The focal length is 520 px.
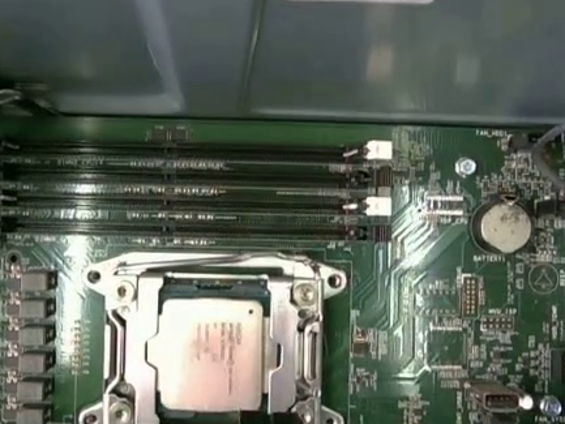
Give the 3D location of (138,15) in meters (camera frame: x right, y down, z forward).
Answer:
(-0.033, -0.046, 0.116)

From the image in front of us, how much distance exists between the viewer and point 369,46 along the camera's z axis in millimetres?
133

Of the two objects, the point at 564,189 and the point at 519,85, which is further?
the point at 564,189

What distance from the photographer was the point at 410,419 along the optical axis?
208 millimetres

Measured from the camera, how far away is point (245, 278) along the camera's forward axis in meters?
0.197

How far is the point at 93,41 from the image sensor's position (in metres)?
0.134

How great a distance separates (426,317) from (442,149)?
68 millimetres

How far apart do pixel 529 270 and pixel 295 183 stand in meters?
0.101

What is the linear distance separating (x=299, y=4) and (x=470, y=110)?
0.113 meters

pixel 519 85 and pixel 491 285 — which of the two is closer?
pixel 519 85

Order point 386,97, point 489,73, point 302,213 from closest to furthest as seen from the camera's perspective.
1. point 489,73
2. point 386,97
3. point 302,213

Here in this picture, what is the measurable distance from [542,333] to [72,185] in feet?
0.643

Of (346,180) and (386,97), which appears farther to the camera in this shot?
(346,180)

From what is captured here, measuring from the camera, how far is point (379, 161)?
0.644ft

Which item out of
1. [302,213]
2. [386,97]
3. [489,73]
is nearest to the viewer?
[489,73]

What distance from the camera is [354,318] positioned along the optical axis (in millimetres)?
207

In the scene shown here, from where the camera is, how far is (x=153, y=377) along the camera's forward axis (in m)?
0.190

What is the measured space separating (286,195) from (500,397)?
11.0 cm

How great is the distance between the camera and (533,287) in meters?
0.217

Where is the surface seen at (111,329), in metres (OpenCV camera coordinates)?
(-0.065, 0.045, 0.191)

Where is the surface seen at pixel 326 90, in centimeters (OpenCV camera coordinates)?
(1.4, -4.0, 17.2)

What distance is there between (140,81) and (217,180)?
0.050 meters

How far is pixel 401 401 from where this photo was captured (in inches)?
8.20
